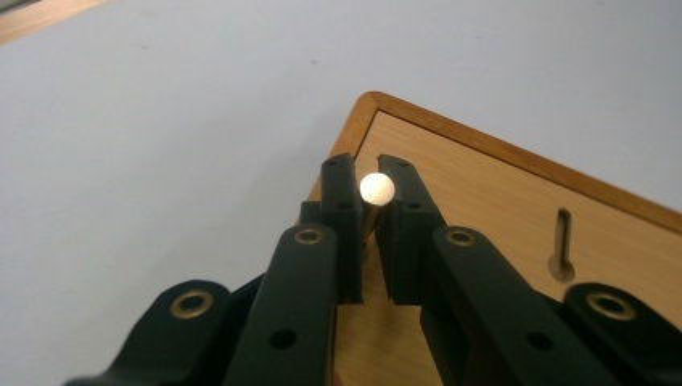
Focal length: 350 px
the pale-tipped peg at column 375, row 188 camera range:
10 cm
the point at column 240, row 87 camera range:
20 cm
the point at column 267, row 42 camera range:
21 cm
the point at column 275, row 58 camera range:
21 cm
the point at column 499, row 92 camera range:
21 cm
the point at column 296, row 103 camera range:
19 cm
